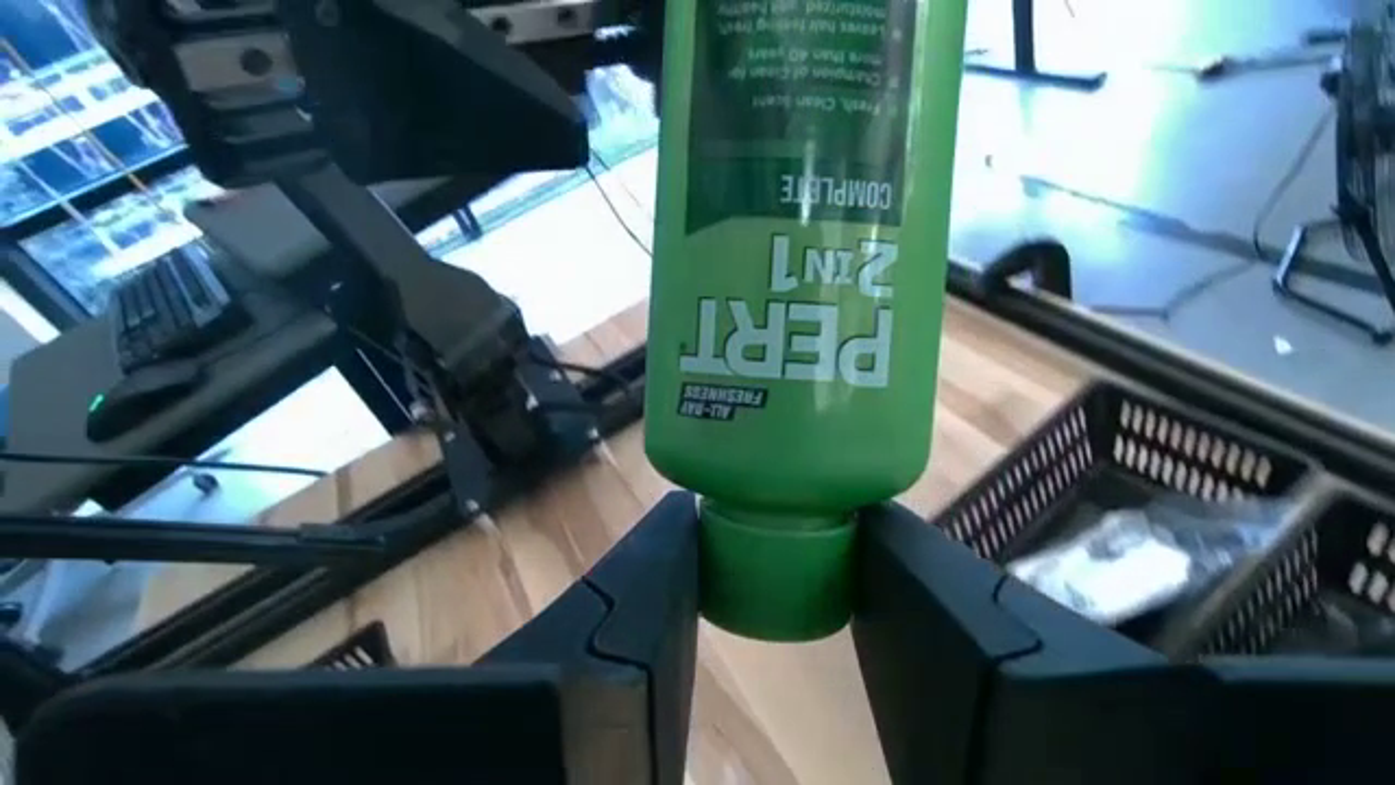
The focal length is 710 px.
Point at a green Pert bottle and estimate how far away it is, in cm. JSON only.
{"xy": [811, 83], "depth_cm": 8.1}
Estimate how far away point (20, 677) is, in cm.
45.6
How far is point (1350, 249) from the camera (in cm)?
146.3
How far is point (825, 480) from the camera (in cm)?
8.5
